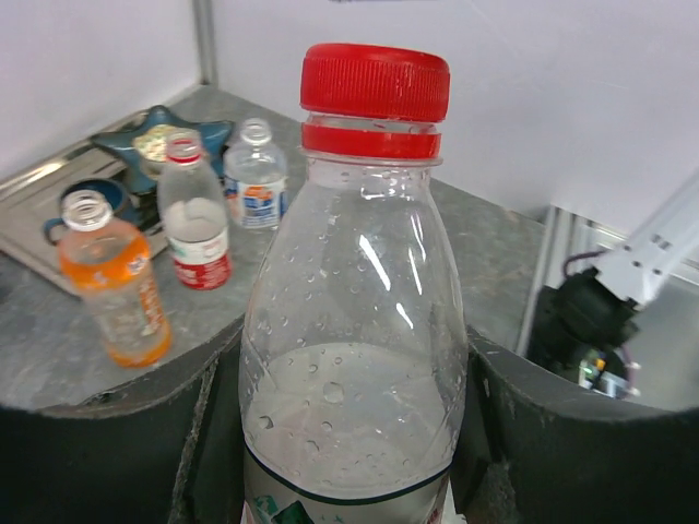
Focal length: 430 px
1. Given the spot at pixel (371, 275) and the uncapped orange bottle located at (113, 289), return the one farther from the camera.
uncapped orange bottle located at (113, 289)
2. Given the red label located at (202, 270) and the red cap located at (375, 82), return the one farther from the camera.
red label
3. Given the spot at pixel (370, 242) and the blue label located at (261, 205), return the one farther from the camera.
blue label located at (261, 205)
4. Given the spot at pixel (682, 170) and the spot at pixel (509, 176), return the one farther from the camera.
spot at pixel (509, 176)
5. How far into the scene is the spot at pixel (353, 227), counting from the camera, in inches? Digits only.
3.5
